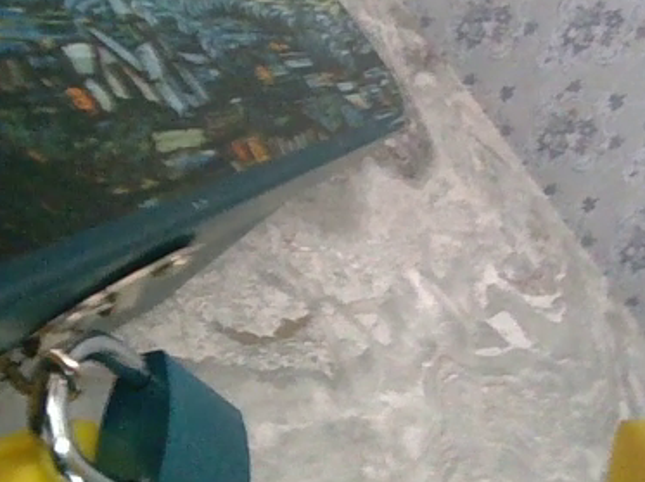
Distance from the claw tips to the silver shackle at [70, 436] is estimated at 38 mm.
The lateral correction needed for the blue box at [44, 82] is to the left.
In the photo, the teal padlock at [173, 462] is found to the left of the gripper.
